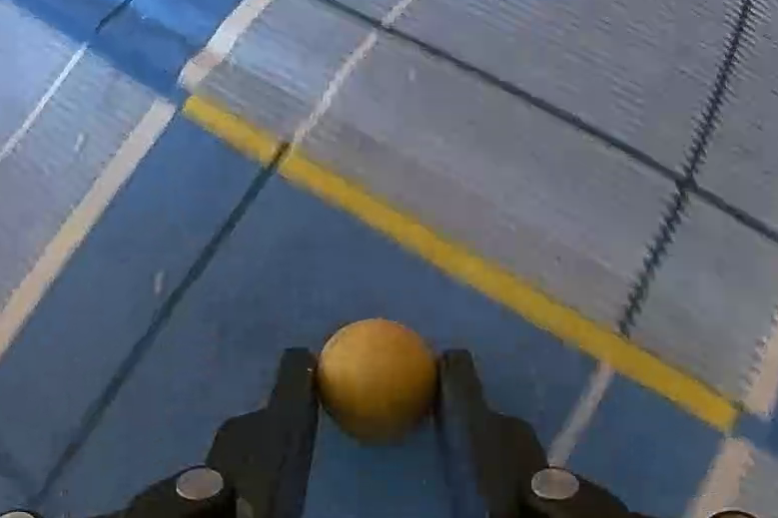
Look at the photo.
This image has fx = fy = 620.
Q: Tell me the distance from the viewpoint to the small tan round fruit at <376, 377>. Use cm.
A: 10.8 cm.
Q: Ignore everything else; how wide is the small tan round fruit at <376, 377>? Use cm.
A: 2.3 cm.
